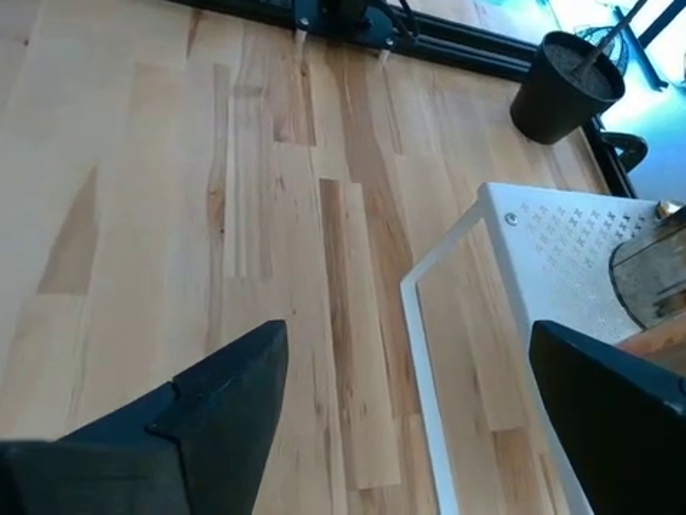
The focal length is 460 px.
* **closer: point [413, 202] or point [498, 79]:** point [413, 202]
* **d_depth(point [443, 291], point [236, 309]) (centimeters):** 7
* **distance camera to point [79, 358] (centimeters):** 33
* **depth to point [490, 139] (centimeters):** 58
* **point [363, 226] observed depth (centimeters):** 45
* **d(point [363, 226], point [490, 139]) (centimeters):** 24
